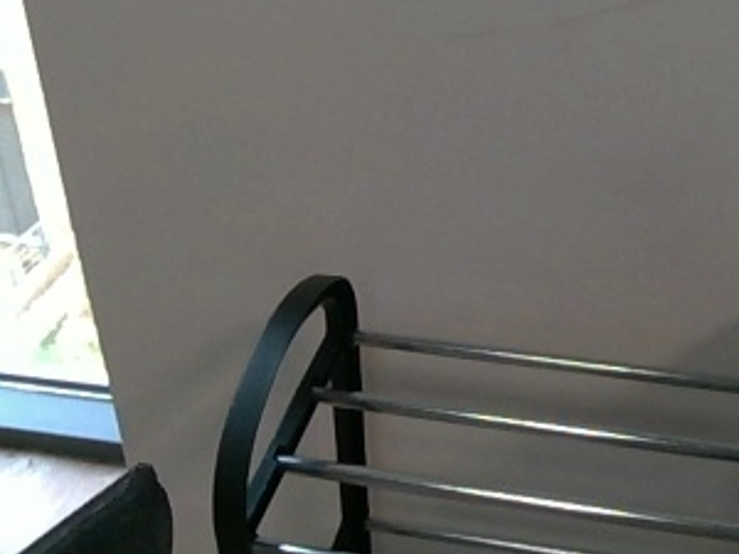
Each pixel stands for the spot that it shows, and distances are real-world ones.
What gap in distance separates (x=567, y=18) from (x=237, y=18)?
0.18 m

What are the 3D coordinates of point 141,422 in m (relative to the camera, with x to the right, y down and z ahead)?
(-0.161, 0.104, 0.719)

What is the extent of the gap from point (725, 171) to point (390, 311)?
8.49 inches

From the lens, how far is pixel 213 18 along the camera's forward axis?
544 millimetres

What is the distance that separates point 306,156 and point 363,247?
6.4 centimetres

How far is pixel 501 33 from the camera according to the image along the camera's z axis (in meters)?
0.51

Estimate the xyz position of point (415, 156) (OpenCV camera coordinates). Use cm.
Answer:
(2.6, -6.7, 55.2)

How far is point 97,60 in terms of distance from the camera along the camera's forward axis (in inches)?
22.60

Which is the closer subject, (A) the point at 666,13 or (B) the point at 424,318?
(A) the point at 666,13

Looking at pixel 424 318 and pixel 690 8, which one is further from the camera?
pixel 424 318

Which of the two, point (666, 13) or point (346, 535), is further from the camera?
point (346, 535)

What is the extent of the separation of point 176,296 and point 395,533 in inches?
8.22

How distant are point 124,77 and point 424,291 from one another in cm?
21.2

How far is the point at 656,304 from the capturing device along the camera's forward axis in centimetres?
55.3

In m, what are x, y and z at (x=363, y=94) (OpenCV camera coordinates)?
(-0.002, -0.100, 0.543)

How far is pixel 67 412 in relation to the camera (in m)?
1.45

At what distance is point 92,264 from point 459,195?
0.25 meters

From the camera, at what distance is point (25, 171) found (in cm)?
130.1

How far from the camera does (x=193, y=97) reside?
57.2 centimetres

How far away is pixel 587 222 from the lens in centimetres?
54.1

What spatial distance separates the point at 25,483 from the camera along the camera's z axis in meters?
1.38
